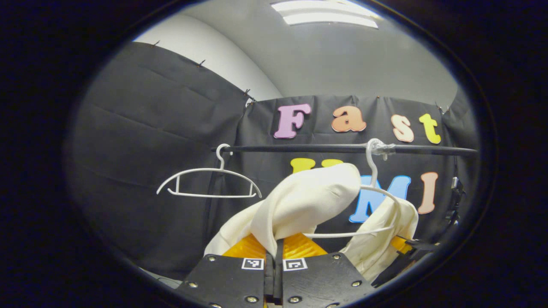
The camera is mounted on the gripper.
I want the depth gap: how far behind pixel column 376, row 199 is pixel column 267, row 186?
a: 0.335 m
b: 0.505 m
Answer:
a: 0.335 m
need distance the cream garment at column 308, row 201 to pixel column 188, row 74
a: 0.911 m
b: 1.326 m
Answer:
b: 1.326 m
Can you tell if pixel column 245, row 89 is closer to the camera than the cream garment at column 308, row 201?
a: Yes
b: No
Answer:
b: No
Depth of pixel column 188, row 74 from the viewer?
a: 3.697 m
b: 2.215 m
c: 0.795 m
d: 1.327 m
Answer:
c: 0.795 m
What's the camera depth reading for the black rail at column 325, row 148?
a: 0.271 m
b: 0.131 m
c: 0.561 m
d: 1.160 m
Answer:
a: 0.271 m
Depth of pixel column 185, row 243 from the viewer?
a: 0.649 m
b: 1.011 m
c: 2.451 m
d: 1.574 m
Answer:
a: 0.649 m
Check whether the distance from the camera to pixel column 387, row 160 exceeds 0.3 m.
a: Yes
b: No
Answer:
a: Yes
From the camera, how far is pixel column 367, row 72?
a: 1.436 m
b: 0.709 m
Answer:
a: 1.436 m
